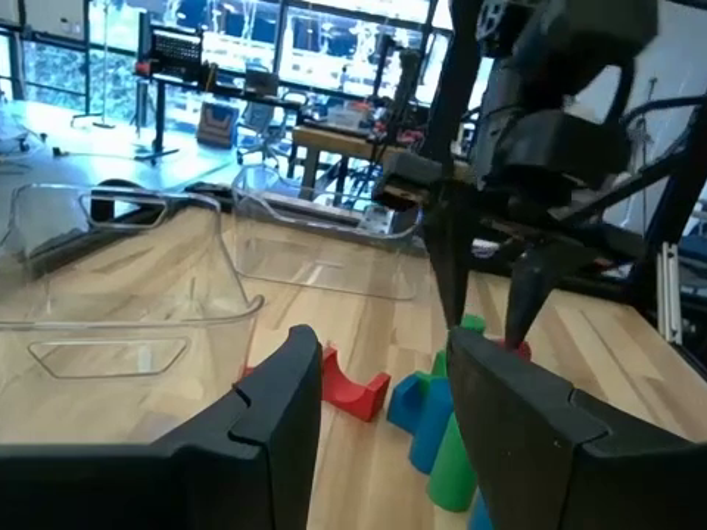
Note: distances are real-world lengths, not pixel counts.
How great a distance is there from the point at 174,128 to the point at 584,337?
3.761m

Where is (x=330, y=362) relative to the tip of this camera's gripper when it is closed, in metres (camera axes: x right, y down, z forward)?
(-0.025, 0.055, 0.256)

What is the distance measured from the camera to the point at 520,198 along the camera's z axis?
0.301 meters

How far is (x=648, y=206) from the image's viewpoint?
73.8cm

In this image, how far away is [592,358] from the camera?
49.4 cm

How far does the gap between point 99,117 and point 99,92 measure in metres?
0.199

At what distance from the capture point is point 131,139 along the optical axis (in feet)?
12.789

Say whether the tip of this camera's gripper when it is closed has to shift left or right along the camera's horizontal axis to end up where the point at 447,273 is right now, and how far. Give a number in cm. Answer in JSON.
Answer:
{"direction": "right", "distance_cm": 5.1}

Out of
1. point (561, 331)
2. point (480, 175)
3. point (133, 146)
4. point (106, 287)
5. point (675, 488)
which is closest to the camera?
point (675, 488)

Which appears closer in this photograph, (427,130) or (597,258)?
(597,258)

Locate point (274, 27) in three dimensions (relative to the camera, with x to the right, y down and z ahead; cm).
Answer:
(-54.5, -163.4, 326.5)

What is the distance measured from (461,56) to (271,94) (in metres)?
3.014

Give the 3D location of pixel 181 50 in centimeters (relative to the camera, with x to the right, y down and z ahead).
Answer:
(-122.8, -153.0, 336.9)

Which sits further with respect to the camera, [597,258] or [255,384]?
[597,258]

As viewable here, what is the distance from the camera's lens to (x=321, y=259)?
1.955ft

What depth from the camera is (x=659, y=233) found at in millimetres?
726

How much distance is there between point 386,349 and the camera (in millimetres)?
437

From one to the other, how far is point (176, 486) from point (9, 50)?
195.24 inches

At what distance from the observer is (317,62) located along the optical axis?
10.806 ft

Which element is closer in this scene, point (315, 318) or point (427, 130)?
point (315, 318)

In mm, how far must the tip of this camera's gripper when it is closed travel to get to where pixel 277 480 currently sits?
51

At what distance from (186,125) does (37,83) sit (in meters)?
1.391

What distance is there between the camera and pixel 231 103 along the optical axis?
139.11 inches

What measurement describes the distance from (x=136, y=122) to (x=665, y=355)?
415.5 cm

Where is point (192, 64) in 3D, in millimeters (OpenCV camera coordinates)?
(-1162, -1445, 3395)

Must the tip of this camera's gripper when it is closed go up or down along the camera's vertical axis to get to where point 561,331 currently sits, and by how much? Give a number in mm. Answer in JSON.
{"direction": "down", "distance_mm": 55}

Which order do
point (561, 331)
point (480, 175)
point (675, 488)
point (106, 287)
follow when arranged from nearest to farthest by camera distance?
point (675, 488) → point (480, 175) → point (106, 287) → point (561, 331)
